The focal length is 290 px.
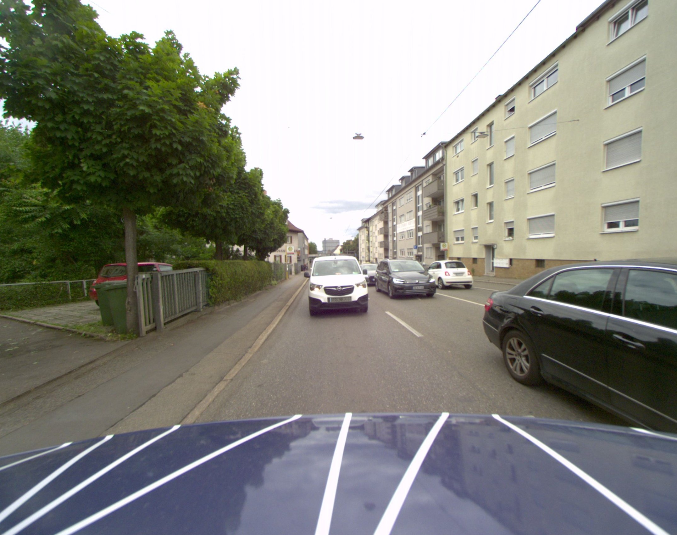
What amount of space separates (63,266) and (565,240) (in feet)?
83.2

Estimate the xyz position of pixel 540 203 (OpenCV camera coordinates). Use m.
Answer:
(12.38, -3.90, 17.06)

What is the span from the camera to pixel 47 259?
13.3 m

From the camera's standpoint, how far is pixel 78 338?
20.6ft

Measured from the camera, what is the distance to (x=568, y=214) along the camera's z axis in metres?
15.1

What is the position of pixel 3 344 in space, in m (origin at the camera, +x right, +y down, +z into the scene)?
(-7.41, 1.71, 6.65)

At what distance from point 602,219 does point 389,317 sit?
12.9 metres

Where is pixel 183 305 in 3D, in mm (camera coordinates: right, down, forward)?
(-3883, 966, 7357)

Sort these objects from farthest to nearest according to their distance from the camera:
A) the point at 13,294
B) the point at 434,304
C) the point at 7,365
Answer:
the point at 13,294, the point at 434,304, the point at 7,365

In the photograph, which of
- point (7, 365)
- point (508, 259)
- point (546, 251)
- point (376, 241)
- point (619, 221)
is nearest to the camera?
point (7, 365)

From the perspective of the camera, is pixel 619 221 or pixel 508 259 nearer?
pixel 619 221

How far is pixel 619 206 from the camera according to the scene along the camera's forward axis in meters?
12.5

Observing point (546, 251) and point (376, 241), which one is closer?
point (546, 251)

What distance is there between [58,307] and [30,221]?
372cm

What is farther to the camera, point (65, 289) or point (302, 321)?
point (65, 289)

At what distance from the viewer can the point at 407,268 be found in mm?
13007

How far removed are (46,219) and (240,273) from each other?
26.0ft

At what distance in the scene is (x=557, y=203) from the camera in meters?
15.8

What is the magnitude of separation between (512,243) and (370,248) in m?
56.5

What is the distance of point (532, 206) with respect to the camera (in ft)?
58.0

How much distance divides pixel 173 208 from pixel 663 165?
669 inches

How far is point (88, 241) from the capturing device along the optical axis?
13.8m

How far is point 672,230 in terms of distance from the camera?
34.4 ft
